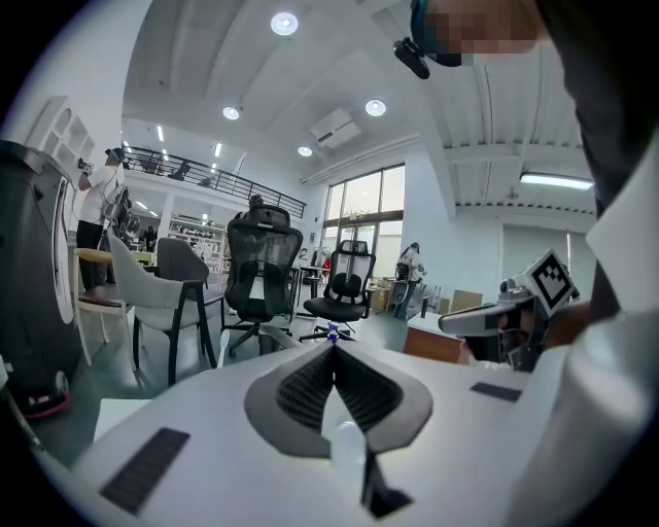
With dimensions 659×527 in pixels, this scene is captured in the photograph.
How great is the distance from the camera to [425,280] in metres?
3.222

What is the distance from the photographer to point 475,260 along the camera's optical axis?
258.2 centimetres

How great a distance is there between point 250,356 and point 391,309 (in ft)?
10.386

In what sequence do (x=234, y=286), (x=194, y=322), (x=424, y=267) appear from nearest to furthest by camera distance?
(x=194, y=322), (x=234, y=286), (x=424, y=267)

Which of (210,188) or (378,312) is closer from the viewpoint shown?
(378,312)

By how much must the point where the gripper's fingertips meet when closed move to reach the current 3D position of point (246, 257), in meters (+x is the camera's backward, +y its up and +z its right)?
(-0.909, 0.098, -0.599)

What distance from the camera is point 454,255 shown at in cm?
288.8

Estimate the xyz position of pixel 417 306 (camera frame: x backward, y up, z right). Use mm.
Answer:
(-3166, -948, 1951)

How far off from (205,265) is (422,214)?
4257mm

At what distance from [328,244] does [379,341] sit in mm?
4476

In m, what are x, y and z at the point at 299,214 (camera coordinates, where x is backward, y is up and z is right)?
(-6.542, 2.168, -1.371)

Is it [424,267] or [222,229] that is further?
[222,229]

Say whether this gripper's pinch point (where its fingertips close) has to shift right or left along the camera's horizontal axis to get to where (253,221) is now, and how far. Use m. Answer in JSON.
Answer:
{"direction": "left", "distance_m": 0.507}

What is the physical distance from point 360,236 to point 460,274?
10.216ft

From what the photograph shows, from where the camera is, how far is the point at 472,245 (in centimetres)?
265.5

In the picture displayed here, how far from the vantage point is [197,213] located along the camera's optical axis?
14.338ft

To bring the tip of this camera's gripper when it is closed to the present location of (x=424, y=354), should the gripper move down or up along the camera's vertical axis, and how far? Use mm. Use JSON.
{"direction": "down", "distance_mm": 586}

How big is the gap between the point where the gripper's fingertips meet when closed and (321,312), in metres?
1.193

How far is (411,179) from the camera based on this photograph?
3.751 m

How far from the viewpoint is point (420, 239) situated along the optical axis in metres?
3.455

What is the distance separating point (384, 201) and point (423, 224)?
1.649 meters

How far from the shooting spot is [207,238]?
14.431 ft

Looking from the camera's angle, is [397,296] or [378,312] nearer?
[397,296]

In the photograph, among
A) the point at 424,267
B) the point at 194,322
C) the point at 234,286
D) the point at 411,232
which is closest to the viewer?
the point at 194,322

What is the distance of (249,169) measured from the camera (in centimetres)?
509.3

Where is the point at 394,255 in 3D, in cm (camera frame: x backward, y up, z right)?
(-418.5, 23.5, 180.9)

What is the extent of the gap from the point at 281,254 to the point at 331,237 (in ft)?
16.015
